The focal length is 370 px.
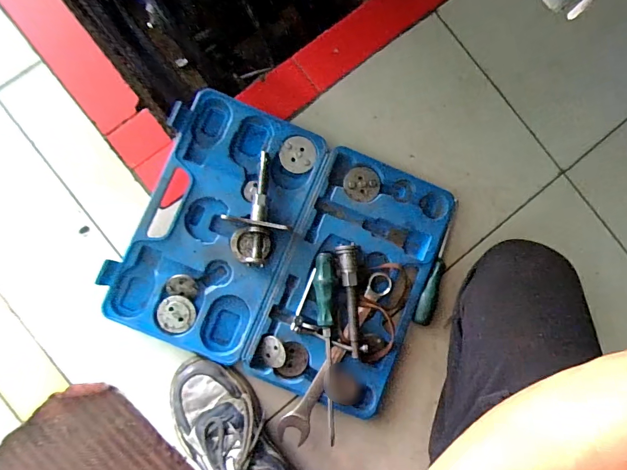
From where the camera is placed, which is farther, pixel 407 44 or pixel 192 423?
pixel 407 44

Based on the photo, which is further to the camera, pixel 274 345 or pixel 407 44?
pixel 407 44

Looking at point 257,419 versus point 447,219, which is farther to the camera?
point 447,219

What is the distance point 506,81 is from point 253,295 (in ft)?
1.660

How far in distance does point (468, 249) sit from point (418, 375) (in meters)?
0.200

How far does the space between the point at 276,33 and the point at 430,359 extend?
2.320ft

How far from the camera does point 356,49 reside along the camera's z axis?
1.900 feet

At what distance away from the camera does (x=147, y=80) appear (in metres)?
0.795

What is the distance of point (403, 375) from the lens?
0.551 metres

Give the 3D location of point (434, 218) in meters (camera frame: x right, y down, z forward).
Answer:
(0.176, -0.024, 0.541)

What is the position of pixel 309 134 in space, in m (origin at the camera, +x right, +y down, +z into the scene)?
(-0.005, -0.146, 0.540)

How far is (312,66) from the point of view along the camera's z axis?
0.561 metres

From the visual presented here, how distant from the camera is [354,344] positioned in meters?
0.502

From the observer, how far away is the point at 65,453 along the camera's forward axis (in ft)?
1.571

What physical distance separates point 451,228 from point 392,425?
30.2 cm

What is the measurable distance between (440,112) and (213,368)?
0.504m

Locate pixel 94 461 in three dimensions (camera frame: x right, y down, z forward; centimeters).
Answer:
(-28.5, 29.5, 48.5)

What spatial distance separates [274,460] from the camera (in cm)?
44.5

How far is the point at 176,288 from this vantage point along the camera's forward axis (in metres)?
0.503

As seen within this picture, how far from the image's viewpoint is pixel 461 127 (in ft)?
1.900

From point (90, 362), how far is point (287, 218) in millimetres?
421
